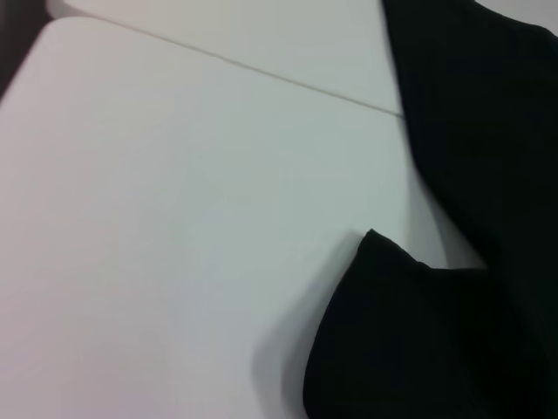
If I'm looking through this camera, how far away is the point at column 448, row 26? approx. 52.4 cm
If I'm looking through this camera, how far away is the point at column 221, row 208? approx. 27.4 cm
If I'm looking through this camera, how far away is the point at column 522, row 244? approx. 33.9 cm
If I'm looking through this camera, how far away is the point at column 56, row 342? approx. 20.5 cm
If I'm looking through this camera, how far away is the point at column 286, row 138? approx. 33.1 cm
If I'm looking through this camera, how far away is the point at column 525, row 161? approx. 40.8 cm
